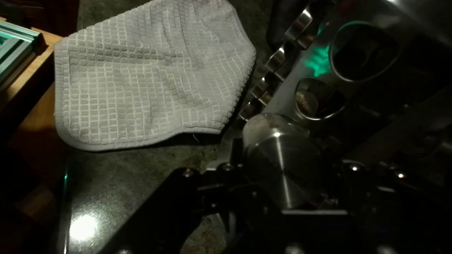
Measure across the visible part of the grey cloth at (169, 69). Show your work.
True size ≈ 38.1 cm
Edges: (56, 88), (255, 55)
Apparent size = √((255 - 56)² + (88 - 55)²) = 202 px
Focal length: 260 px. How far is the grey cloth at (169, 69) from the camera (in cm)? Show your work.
Distance from the camera = focal length × true size / apparent size = 260 × 38.1 / 202 = 49.0 cm
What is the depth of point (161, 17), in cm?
57.0
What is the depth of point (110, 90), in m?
0.45
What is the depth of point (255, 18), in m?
0.69
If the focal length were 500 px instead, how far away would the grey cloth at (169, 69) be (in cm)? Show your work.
Distance from the camera = focal length × true size / apparent size = 500 × 38.1 / 202 = 94.3 cm
